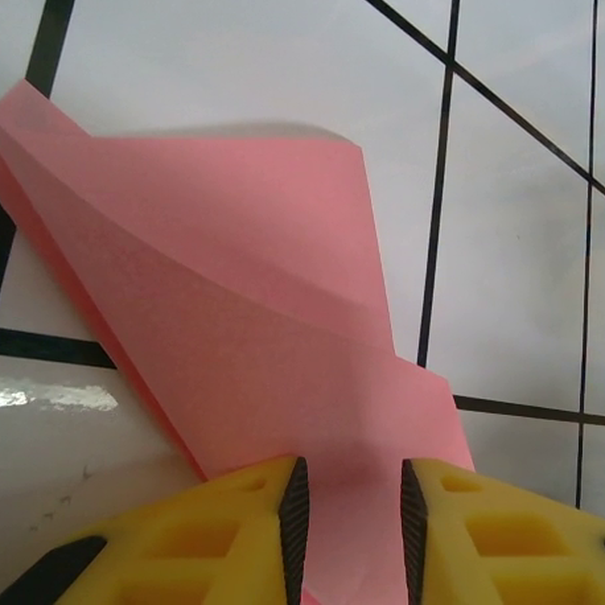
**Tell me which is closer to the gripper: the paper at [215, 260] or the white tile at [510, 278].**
The paper

